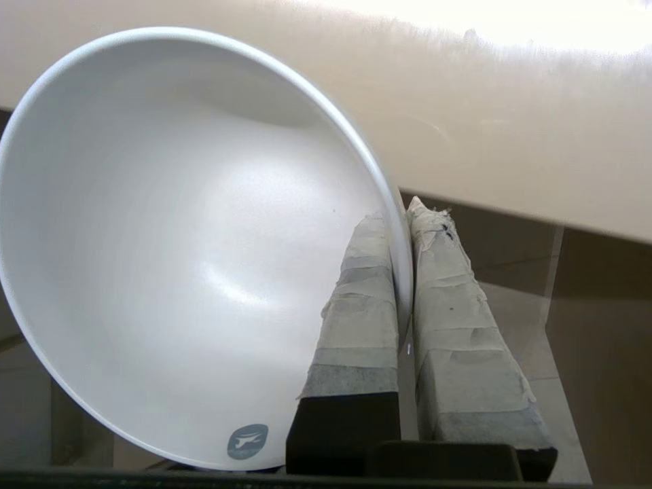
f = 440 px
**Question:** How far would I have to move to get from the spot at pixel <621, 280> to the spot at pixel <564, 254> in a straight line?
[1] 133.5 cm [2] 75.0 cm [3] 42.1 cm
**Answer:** 3

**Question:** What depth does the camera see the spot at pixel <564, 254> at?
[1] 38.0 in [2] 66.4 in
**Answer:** 1

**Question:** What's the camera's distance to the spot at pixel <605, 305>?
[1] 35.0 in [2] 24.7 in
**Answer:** 2

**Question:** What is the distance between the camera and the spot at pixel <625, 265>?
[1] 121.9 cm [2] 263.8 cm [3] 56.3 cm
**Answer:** 3

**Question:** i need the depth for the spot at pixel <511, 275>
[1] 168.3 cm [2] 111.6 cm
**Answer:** 2

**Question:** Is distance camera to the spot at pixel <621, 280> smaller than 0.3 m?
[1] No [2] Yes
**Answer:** 1

